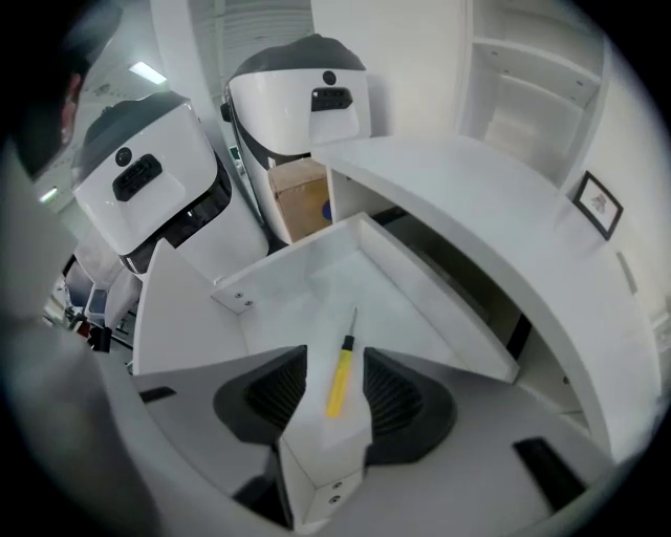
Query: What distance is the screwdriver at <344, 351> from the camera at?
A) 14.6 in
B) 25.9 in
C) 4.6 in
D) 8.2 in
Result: D) 8.2 in
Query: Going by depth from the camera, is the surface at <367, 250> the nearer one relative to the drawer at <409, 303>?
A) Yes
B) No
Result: B) No
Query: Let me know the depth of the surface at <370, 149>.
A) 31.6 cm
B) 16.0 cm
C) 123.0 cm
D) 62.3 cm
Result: B) 16.0 cm
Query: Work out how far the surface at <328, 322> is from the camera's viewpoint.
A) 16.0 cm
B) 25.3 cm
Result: B) 25.3 cm
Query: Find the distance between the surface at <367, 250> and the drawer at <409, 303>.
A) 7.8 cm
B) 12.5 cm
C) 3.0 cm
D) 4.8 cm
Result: B) 12.5 cm
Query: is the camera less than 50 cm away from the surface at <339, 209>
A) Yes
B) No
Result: A) Yes
